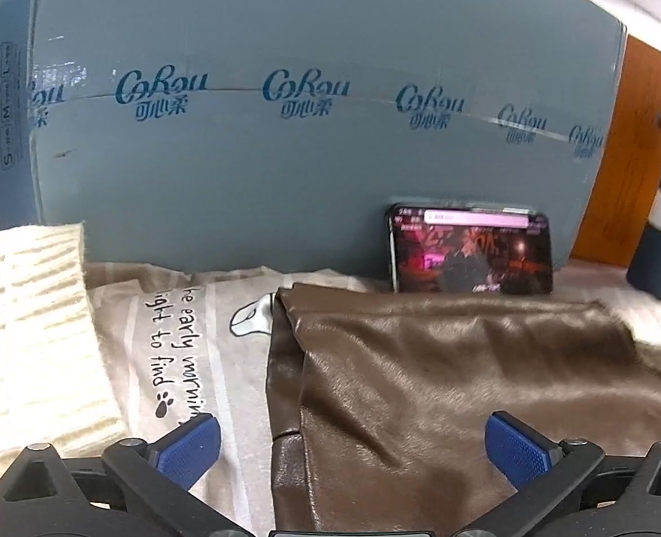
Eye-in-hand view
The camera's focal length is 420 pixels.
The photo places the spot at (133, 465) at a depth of 7.6 cm.
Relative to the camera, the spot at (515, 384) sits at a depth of 18.5 cm.
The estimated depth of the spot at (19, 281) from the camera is 16.8 cm.
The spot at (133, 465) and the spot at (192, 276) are 19.3 cm apart.
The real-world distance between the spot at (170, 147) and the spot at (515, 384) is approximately 22.4 cm.
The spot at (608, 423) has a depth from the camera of 17.1 cm.
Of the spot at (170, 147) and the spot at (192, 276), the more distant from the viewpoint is the spot at (192, 276).
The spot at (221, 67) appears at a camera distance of 21.3 cm.
